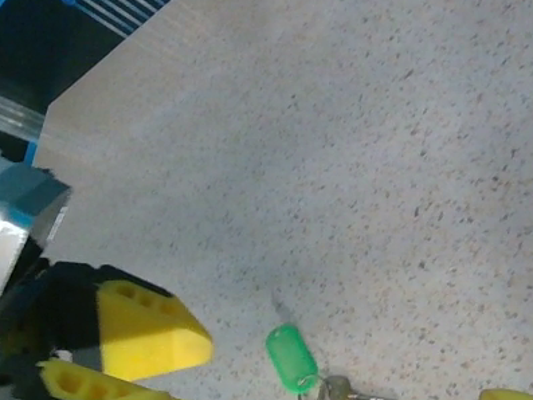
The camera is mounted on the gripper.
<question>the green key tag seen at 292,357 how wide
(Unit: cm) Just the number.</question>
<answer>2.4</answer>
